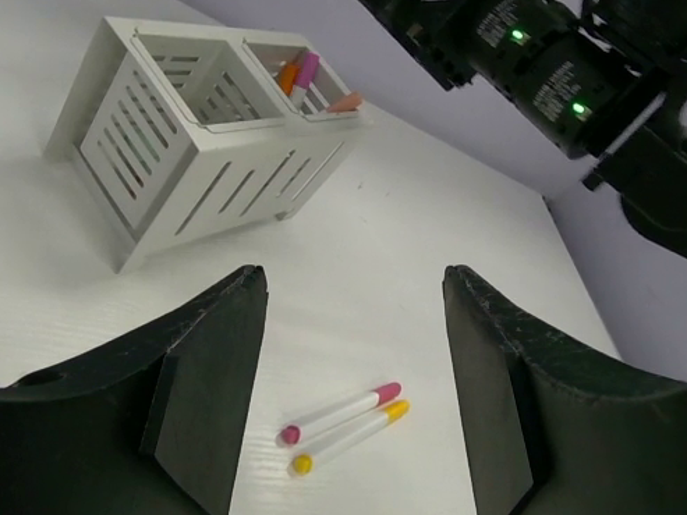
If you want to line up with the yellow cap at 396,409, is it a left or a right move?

Right, as far as I can tell.

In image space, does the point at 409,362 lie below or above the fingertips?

The point at 409,362 appears below the fingertips in the image.

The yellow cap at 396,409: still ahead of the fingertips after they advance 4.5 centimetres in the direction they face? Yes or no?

Yes.

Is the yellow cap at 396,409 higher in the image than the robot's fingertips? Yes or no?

No.

